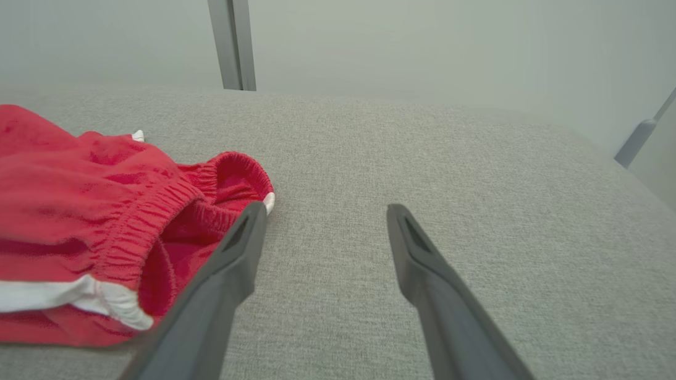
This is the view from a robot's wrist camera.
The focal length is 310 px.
Give me the depth of the spot at pixel x=338, y=107. [mm]
Answer: 364 mm
How far away does the spot at pixel x=411, y=371 sit from the point where this was shot (mm)?
Answer: 152 mm
Is the spot at pixel x=316, y=29 nearer the camera than the spot at pixel x=630, y=262 is? Return a boolean.
Answer: False
In this picture, how far from the camera is the spot at pixel x=414, y=137 (mm)?
Answer: 318 mm
Give the depth of the spot at pixel x=144, y=125 relative to the camera. [mm]
Answer: 288 mm
the depth at the spot at pixel x=571, y=185 (mm)?
Answer: 282 mm
